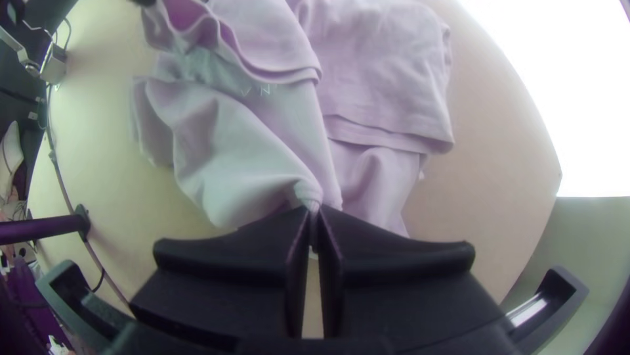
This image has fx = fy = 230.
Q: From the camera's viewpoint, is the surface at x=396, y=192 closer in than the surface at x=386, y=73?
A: yes
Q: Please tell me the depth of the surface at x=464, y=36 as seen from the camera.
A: 273 mm
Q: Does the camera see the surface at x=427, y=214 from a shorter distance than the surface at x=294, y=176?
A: no
